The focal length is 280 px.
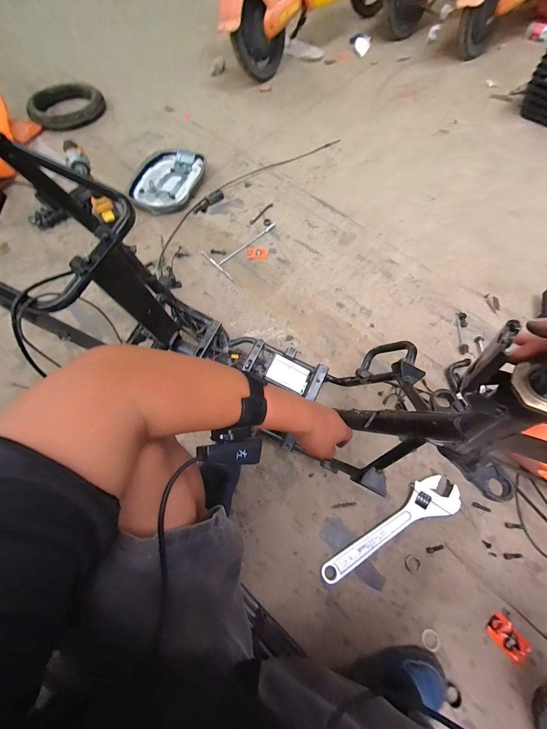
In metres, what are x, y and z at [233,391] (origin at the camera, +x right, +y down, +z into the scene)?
(-0.042, 0.029, 0.297)

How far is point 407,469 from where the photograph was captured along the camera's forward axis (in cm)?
69.8

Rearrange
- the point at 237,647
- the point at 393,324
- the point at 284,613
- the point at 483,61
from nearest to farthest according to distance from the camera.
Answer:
the point at 237,647
the point at 284,613
the point at 393,324
the point at 483,61

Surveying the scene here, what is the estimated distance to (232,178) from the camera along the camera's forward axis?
1211mm

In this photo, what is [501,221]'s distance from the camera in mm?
1080

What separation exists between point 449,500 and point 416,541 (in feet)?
0.384

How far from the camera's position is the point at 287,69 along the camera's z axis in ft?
5.270

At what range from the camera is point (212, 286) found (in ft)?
3.127

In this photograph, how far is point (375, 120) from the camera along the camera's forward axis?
1.389 m

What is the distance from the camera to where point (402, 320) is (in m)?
0.885

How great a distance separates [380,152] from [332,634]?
5.517 ft

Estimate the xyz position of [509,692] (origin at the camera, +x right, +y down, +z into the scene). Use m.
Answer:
(0.441, 0.613, 0.528)

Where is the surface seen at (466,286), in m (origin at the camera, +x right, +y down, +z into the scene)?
(0.651, -0.264, 0.954)

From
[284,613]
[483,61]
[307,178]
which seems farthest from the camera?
[483,61]

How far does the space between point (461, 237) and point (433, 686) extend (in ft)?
4.036

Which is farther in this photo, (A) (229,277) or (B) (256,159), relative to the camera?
(B) (256,159)

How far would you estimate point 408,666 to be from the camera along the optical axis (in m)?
0.504

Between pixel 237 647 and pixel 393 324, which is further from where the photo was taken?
pixel 393 324

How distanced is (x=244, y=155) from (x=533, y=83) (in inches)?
54.50

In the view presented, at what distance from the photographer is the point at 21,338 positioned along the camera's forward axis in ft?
1.270

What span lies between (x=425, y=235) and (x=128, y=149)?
1311 mm

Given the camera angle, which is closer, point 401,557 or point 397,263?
point 401,557

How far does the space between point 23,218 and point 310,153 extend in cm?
117.4
